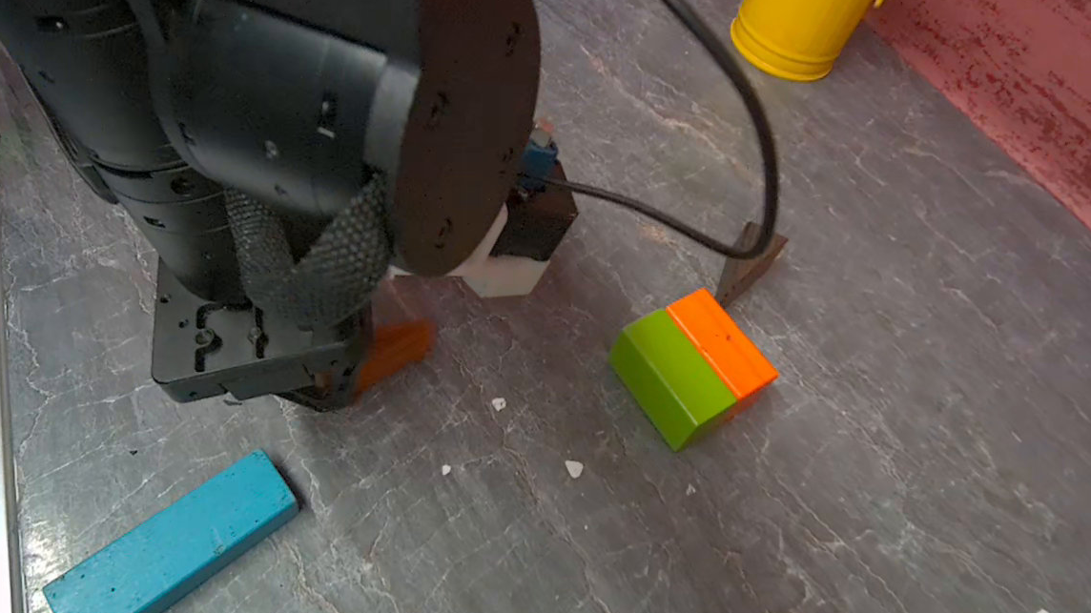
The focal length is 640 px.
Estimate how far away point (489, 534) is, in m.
0.293
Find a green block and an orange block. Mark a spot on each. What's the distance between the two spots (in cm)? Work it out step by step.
Green block: pixel (681, 394), depth ≈ 31.5 cm
Orange block: pixel (732, 355), depth ≈ 33.3 cm
Offset across the image ≈ 3.6 cm
Depth offset = 33.3 - 31.5 = 1.8 cm
Distance = √(offset across the image² + depth offset²) = √(3.6² + 1.8²) = 4.0 cm
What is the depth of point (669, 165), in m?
0.452
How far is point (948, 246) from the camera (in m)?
0.455
